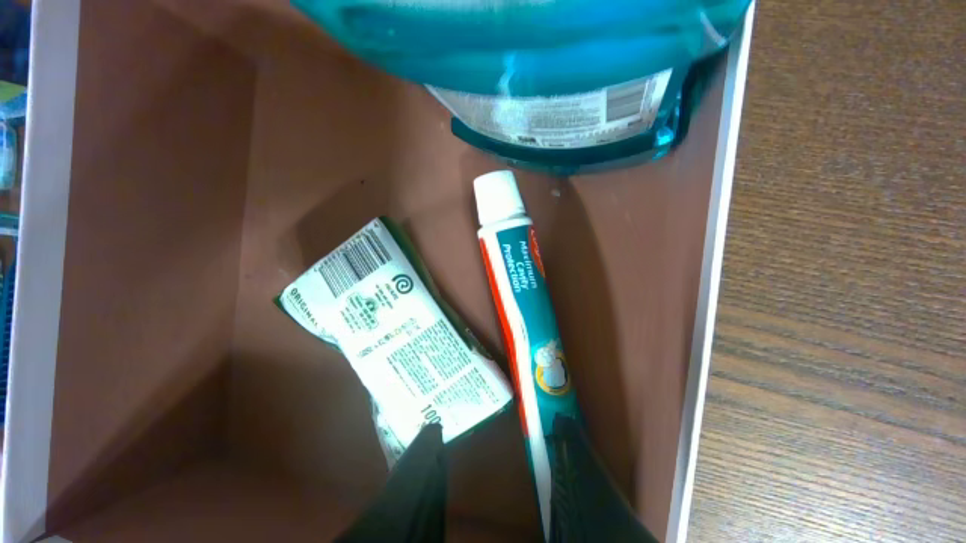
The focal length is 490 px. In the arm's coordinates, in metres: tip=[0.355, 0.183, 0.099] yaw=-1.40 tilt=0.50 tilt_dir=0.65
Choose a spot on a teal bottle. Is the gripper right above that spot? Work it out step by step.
Teal bottle: pixel (565, 77)
Where the gripper would land: (539, 364)
Offset right in the image ≈ 0.016 m
Offset up in the image ≈ 0.070 m
Image right, in the arm's axes = (cos(yaw), sin(yaw)) = (cos(-1.40), sin(-1.40)) = (0.170, -0.985)
Image up, in the arm's axes = (-sin(yaw), cos(yaw)) = (0.985, 0.170)
Move = offset right × image right + offset up × image up = 0.016 × (0.170, -0.985) + 0.070 × (0.985, 0.170) = (0.072, -0.004) m
Target = tip + move = (0.355, 0.183) + (0.072, -0.004) = (0.427, 0.179) m
Distance to move = √(0.072² + (-0.004)²) = 0.072 m
Lined up (within 0.02 m)? 0.072 ≥ 0.02, so no
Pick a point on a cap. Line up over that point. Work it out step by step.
Cap: pixel (494, 186)
Where the gripper would land: (539, 364)
Offset right in the image ≈ -0.017 m
Offset up in the image ≈ 0.068 m
Image right, in the arm's axes = (cos(yaw), sin(yaw)) = (cos(-1.40), sin(-1.40)) = (0.170, -0.985)
Image up, in the arm's axes = (-sin(yaw), cos(yaw)) = (0.985, 0.170)
Move = offset right × image right + offset up × image up = -0.017 × (0.170, -0.985) + 0.068 × (0.985, 0.170) = (0.064, 0.028) m
Target = tip + move = (0.355, 0.183) + (0.064, 0.028) = (0.419, 0.211) m
Distance to move = √(0.064² + 0.028²) = 0.070 m
Lined up to begin with (within 0.02 m)? 0.070 ≥ 0.02, so no
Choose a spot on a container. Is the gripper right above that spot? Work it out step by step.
Container: pixel (227, 144)
Where the gripper would land: (539, 364)
Offset right in the image ≈ -0.138 m
Offset up in the image ≈ 0.090 m
Image right, in the arm's axes = (cos(yaw), sin(yaw)) = (cos(-1.40), sin(-1.40)) = (0.170, -0.985)
Image up, in the arm's axes = (-sin(yaw), cos(yaw)) = (0.985, 0.170)
Move = offset right × image right + offset up × image up = -0.138 × (0.170, -0.985) + 0.090 × (0.985, 0.170) = (0.065, 0.151) m
Target = tip + move = (0.355, 0.183) + (0.065, 0.151) = (0.420, 0.334) m
Distance to move = √(0.065² + 0.151²) = 0.164 m
Lined up (within 0.02 m)? 0.164 ≥ 0.02, so no
